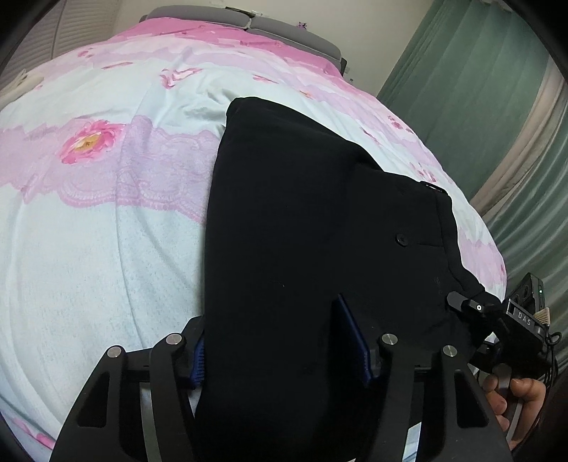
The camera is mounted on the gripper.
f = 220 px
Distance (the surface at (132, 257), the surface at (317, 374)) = 115 mm
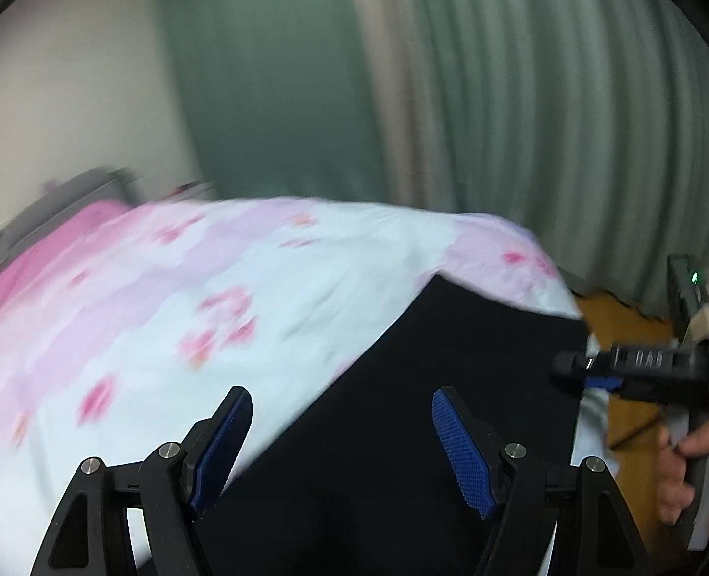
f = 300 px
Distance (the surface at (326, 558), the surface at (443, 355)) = 183 mm
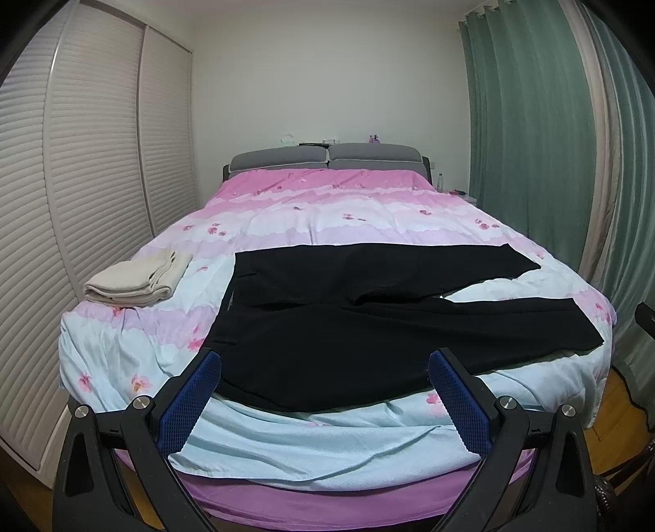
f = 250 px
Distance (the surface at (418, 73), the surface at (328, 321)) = 2754 mm
